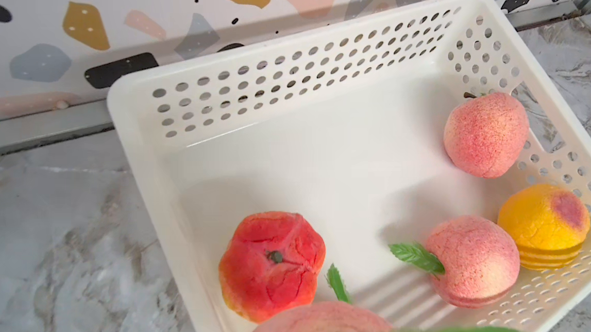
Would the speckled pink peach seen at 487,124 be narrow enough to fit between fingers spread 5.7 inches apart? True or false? True
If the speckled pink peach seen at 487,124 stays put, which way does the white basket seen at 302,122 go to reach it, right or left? right
